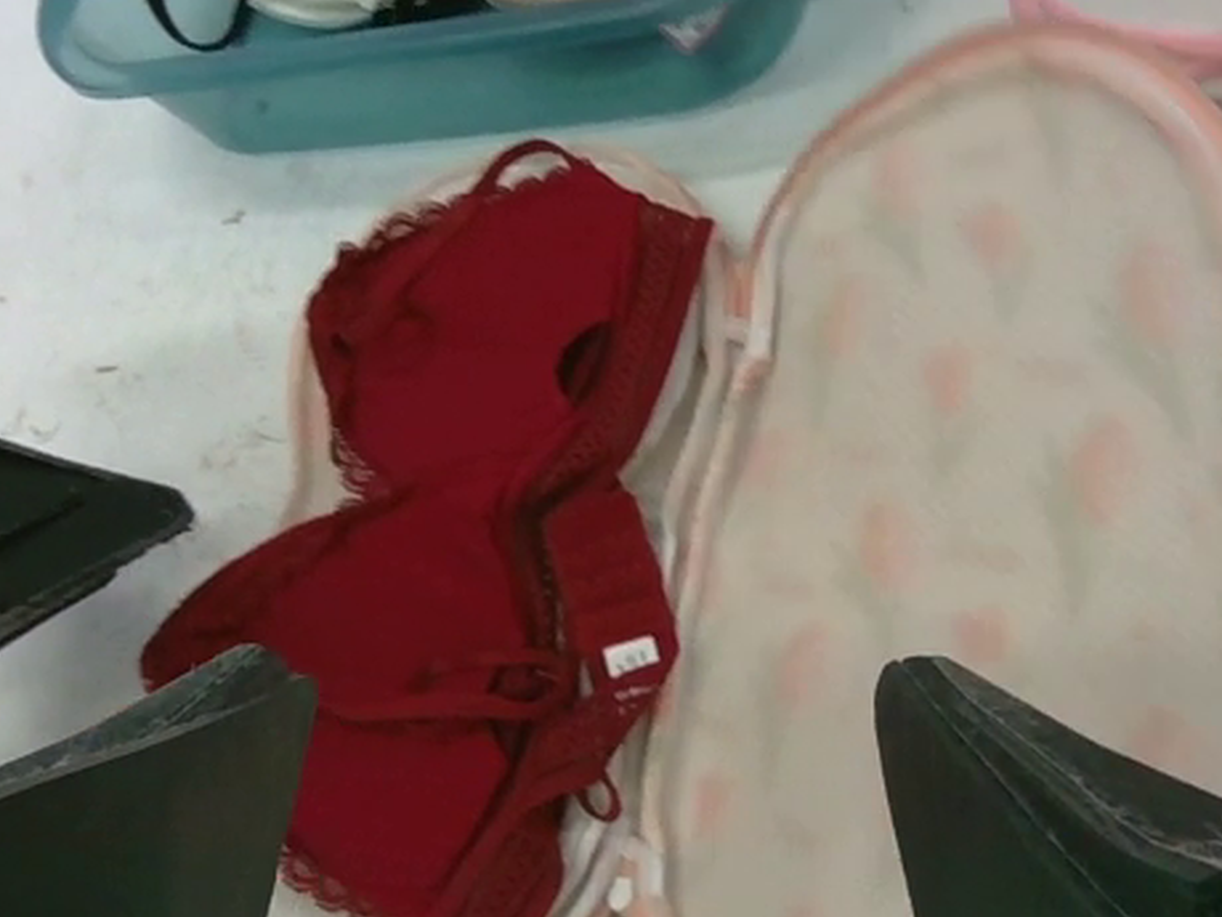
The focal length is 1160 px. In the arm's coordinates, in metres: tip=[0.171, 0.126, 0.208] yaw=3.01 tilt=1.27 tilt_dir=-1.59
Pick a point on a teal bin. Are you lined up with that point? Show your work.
Teal bin: at (572, 62)
Spot straight below the gripper: (844, 848)
Offset right in the image ≈ -0.077 m
Offset up in the image ≈ 0.289 m
Image right, in the arm's axes = (cos(yaw), sin(yaw)) = (cos(3.01), sin(3.01)) = (-0.991, 0.131)
Image up, in the arm's axes = (-sin(yaw), cos(yaw)) = (-0.131, -0.991)
Move = offset right × image right + offset up × image up = -0.077 × (-0.991, 0.131) + 0.289 × (-0.131, -0.991) = (0.038, -0.296) m
Goal = tip + move = (0.171, 0.126) + (0.038, -0.296) = (0.209, -0.170) m
Length of the move = √(0.038² + (-0.296)²) = 0.298 m
Lined up (within 0.02 m)? 0.298 ≥ 0.02, so no
